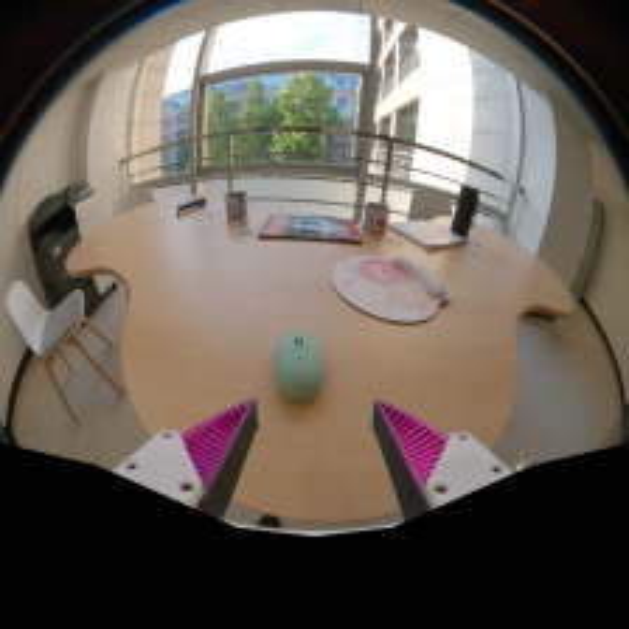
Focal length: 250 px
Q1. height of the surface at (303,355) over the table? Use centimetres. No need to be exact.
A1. 3

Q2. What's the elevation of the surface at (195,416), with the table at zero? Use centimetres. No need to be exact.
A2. 0

